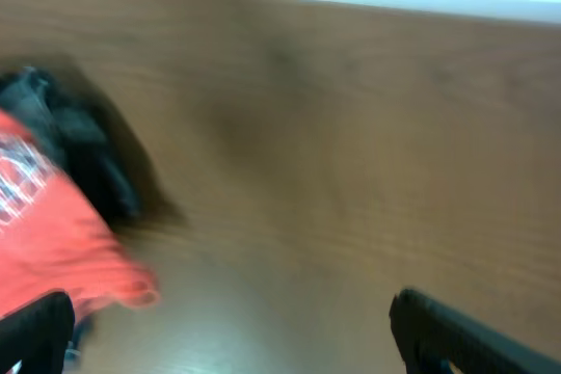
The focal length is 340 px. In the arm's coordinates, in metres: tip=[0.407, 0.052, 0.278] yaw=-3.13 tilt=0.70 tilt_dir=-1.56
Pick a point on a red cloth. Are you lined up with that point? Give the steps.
Red cloth: at (5, 237)
Spot straight below the gripper: (230, 280)
Gap right in the picture ≈ -0.160 m
Gap up in the picture ≈ 0.031 m
Picture right, in the arm's axes = (cos(yaw), sin(yaw)) = (cos(-3.13), sin(-3.13)) = (-1.000, -0.012)
Picture up, in the arm's axes = (-sin(yaw), cos(yaw)) = (0.012, -1.000)
Move = gap right · picture right + gap up · picture up = -0.160 · (-1.000, -0.012) + 0.031 · (0.012, -1.000) = (0.160, -0.029) m
Goal = tip + move = (0.407, 0.052) + (0.160, -0.029) = (0.567, 0.023) m
Distance to move = √(0.160² + (-0.029)²) = 0.163 m
Lined up (within 0.02 m)? 0.163 ≥ 0.02, so no
